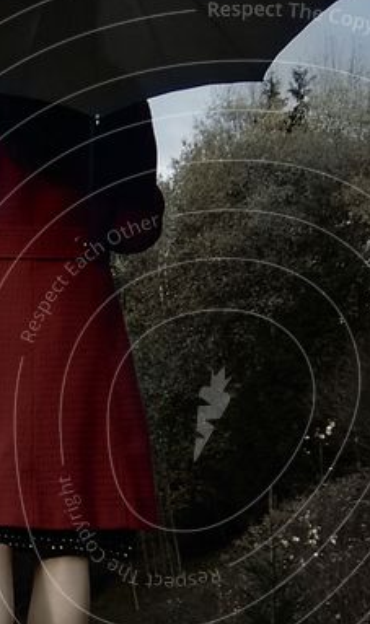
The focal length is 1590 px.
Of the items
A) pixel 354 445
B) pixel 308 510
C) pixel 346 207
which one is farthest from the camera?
pixel 346 207

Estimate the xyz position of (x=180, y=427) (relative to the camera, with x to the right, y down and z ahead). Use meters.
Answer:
(-0.07, 1.62, 22.31)

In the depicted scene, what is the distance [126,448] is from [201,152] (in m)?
20.2

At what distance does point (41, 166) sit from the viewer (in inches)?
126

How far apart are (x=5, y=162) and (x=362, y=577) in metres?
8.03

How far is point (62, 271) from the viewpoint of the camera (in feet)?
10.4

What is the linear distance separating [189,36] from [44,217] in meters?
0.50

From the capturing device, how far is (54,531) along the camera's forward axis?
3.17 m

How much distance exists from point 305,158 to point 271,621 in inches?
519

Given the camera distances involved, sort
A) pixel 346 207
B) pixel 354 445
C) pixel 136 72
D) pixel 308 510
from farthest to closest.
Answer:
pixel 346 207 → pixel 354 445 → pixel 308 510 → pixel 136 72

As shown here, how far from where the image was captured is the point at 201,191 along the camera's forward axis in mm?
23257

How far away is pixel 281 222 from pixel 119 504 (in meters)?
18.1

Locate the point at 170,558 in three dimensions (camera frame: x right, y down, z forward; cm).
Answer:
(-22, 367, 2360)

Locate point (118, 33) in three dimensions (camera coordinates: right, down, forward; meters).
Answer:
(-0.13, -0.55, 3.21)

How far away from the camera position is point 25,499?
3161mm

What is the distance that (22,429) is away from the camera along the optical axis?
318 centimetres

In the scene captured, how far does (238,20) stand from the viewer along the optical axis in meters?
3.40

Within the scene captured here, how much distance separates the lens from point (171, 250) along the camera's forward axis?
20256 millimetres

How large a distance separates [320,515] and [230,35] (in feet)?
37.8

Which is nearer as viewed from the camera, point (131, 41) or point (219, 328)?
point (131, 41)

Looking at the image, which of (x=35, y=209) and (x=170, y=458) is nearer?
(x=35, y=209)

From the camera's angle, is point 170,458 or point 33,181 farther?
point 170,458

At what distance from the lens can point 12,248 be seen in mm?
3181
